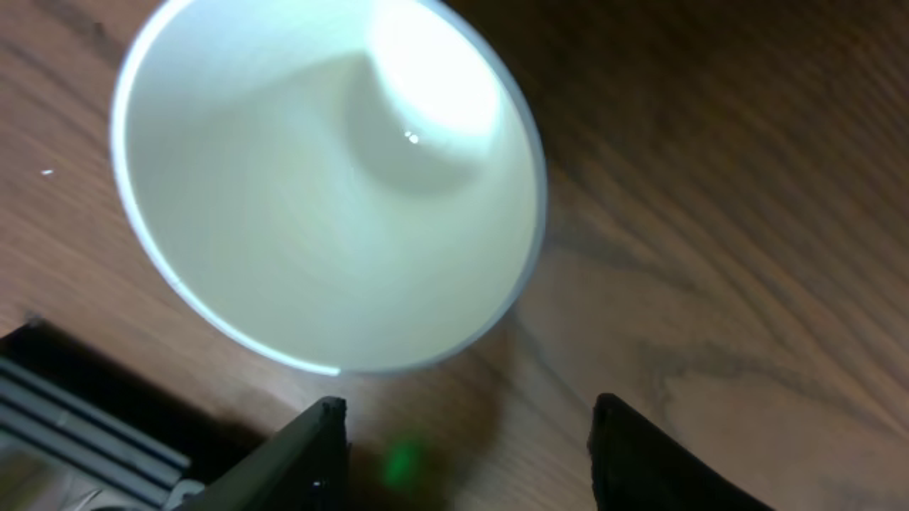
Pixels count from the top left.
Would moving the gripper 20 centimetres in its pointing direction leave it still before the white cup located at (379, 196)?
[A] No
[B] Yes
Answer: [A]
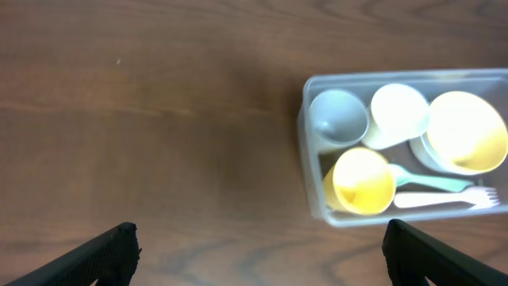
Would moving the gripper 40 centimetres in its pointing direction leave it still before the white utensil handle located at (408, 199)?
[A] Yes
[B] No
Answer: [B]
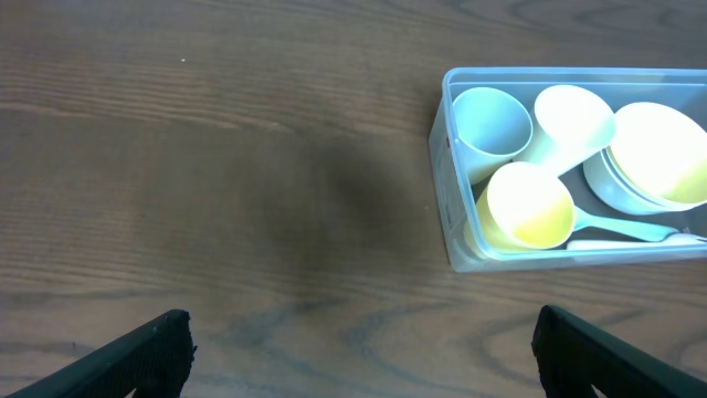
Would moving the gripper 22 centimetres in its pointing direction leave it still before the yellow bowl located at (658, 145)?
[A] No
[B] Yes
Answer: [B]
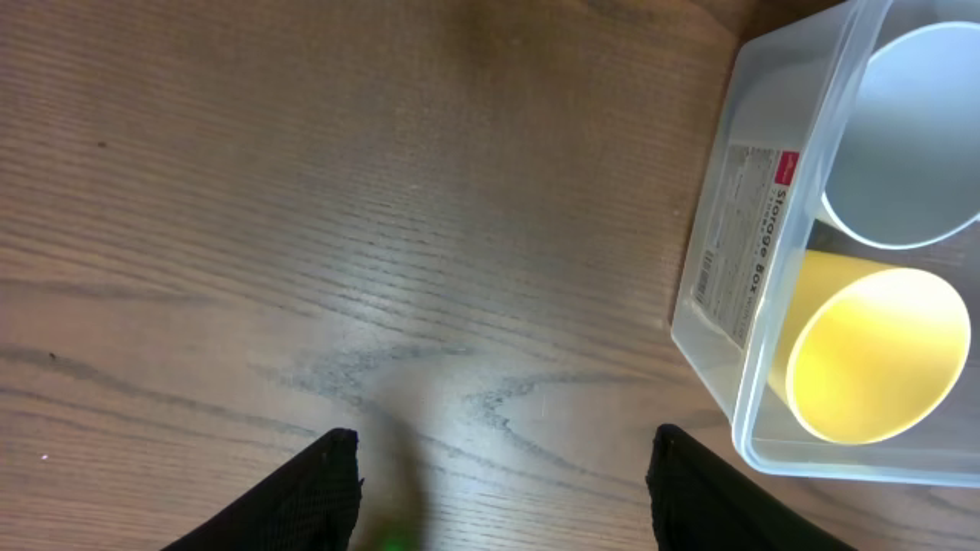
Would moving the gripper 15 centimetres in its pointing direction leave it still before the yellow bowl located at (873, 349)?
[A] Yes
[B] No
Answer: [B]
